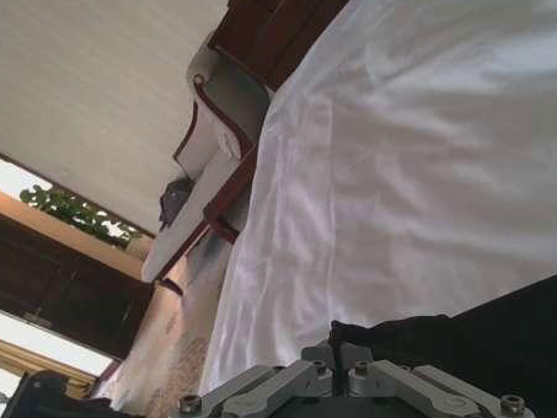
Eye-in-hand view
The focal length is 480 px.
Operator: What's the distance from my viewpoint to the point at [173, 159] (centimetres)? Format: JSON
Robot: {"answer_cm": 412.7}
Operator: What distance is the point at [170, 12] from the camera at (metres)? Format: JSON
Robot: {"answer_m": 3.425}
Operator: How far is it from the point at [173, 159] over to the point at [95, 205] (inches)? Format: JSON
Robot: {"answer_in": 39.3}
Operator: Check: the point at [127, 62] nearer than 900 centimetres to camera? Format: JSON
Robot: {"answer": true}
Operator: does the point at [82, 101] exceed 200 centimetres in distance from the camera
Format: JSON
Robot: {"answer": true}
